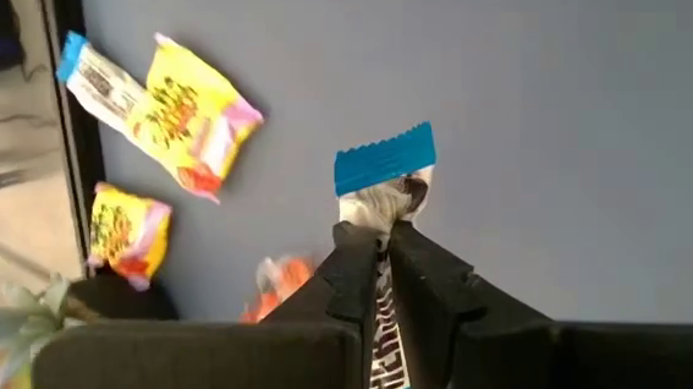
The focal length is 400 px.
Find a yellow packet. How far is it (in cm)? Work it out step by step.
Location: (192, 124)
Endpoints: (162, 163), (213, 70)
Span in the image = √((213 - 162)² + (163 - 70)²) = 106 px
Physical span ≈ 6.2 cm
Depth = focal length × physical span / span in the image = 400 × 6.2 / 106 = 23.4 cm
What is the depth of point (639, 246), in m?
0.145
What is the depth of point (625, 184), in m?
0.144
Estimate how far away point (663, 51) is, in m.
0.130
